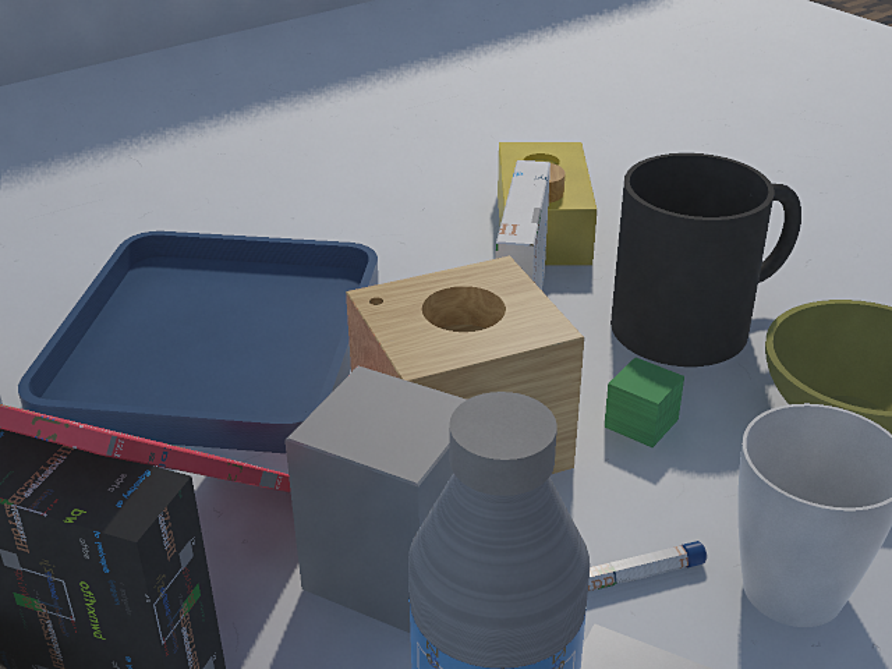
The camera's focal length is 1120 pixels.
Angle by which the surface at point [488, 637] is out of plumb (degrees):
0
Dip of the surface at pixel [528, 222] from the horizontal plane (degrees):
1
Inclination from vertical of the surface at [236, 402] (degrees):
90
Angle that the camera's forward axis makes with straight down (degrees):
56
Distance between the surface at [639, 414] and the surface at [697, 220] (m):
0.10
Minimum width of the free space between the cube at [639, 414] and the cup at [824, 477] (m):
0.08
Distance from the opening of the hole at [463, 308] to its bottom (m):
0.02
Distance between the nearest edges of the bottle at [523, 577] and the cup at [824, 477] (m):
0.11
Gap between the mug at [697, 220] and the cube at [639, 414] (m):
0.04
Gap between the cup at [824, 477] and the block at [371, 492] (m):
0.11
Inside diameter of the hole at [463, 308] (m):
0.04
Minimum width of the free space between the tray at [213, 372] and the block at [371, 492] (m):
0.06
